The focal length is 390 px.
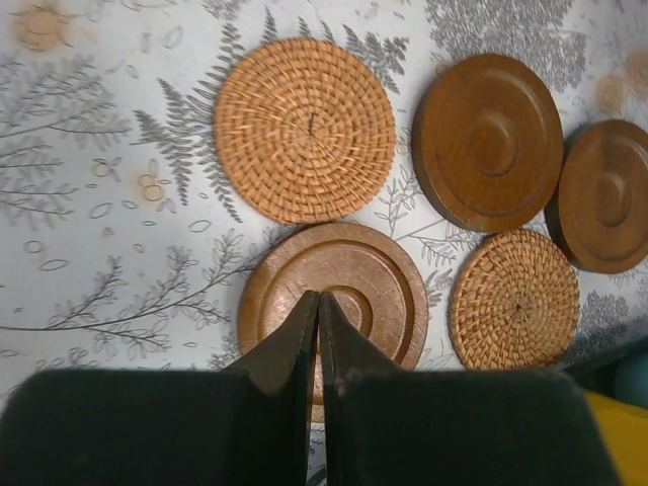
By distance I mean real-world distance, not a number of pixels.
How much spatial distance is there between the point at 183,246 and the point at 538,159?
0.734 feet

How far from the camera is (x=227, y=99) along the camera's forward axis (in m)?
0.193

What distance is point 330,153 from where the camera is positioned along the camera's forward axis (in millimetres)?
210

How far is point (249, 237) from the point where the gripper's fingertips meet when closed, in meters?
0.071

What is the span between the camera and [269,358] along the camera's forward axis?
0.083 meters

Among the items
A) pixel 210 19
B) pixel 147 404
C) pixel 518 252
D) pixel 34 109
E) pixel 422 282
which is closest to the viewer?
pixel 147 404

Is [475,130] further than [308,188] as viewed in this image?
Yes

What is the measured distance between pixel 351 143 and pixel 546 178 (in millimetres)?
136

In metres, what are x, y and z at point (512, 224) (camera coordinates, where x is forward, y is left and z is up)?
(0.247, -0.117, 0.015)

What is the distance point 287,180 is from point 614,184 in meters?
0.239

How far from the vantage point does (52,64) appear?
0.173 metres

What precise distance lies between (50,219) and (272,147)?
0.108 meters

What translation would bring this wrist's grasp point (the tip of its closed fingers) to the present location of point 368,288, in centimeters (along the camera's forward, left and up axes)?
(7.1, -2.7, -0.4)

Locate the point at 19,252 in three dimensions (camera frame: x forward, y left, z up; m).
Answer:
(0.172, 0.136, -0.002)

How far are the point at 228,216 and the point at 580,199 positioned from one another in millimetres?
235

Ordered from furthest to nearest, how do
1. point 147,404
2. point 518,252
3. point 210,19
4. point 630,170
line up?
point 630,170, point 518,252, point 210,19, point 147,404

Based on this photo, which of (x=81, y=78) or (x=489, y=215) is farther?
(x=489, y=215)

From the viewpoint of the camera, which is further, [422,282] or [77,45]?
[422,282]

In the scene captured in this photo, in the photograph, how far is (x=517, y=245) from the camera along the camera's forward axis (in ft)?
0.841

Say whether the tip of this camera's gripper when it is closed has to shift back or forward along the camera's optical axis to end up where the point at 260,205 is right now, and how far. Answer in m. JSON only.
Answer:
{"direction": "forward", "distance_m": 0.051}

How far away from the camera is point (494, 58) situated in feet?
0.782

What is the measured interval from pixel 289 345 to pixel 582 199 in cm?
26.2

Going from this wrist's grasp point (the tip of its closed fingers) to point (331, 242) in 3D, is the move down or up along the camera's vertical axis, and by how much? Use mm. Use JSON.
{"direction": "up", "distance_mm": 22}

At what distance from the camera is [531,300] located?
262 millimetres

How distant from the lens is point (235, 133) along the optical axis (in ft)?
0.638

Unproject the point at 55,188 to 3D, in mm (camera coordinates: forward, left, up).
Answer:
(176, 123, 27)

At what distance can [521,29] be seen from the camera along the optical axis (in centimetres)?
25.6
